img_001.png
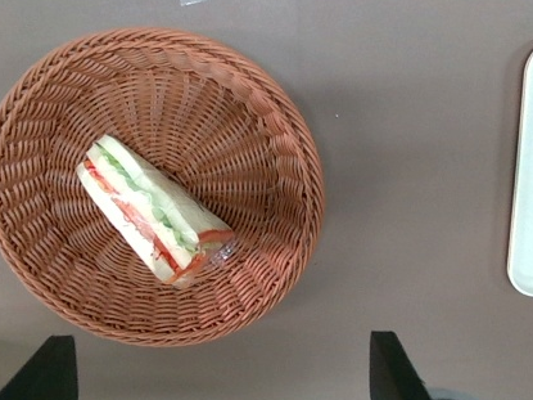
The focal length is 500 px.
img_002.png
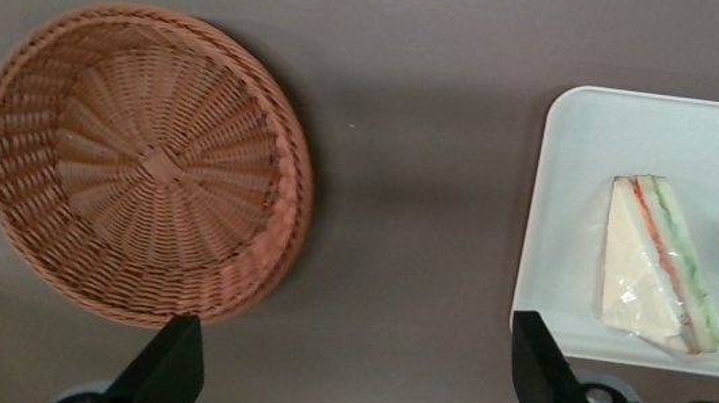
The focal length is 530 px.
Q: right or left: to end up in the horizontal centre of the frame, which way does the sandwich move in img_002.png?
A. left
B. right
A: A.
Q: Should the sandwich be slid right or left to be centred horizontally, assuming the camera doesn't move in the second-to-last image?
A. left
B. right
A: B.
